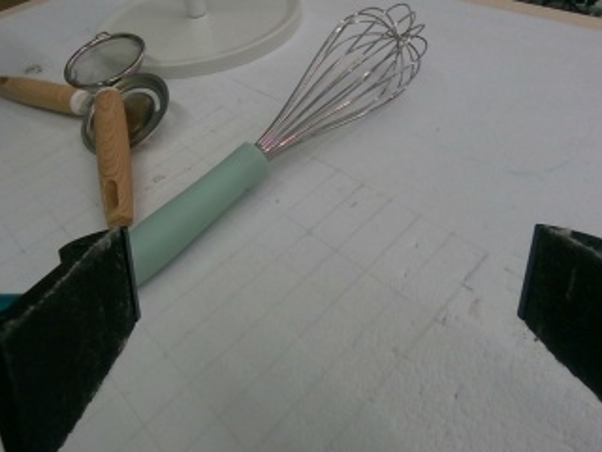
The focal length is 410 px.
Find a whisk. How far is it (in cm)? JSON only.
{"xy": [362, 70], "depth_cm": 32.4}
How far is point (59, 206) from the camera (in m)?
0.26
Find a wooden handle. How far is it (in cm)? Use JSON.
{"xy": [110, 134], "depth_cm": 26.2}
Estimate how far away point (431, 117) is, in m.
0.27
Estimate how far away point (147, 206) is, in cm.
24.7
